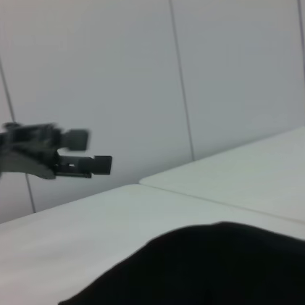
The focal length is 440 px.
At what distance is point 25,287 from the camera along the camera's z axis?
0.51 metres

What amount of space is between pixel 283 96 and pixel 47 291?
0.90m

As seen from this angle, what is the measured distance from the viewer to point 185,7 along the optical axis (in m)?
0.98

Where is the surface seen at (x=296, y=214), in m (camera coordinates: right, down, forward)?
(0.198, 0.085, 0.609)

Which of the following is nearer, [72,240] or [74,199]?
[72,240]

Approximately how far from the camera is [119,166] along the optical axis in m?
0.94

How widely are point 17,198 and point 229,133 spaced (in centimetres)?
54.0

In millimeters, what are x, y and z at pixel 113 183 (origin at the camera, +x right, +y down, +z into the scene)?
(-83, 66, 934)

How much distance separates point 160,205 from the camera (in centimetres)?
73.8

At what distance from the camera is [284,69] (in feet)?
3.86

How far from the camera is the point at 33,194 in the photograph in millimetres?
844

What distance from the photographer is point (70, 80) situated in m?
0.85

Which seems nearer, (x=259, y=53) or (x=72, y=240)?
(x=72, y=240)

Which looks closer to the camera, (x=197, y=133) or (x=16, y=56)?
(x=16, y=56)

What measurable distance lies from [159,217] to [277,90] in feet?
2.12

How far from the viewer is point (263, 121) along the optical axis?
3.812 ft

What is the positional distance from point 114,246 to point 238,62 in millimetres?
657
